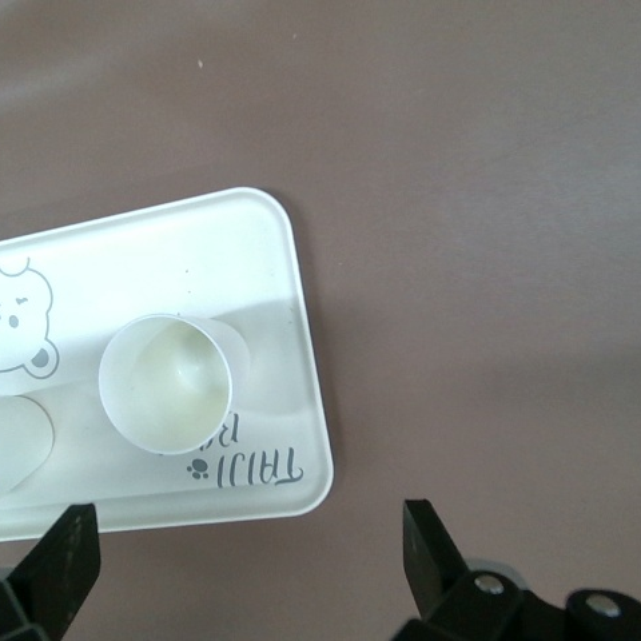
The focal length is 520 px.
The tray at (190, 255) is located 22.3 cm from the end effector's fingertips.
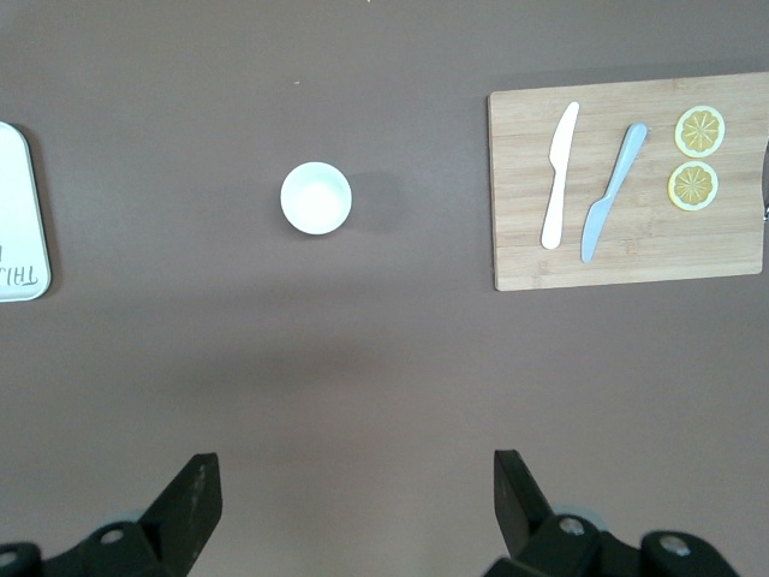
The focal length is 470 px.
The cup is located 43.0 cm from the end effector's fingertips.
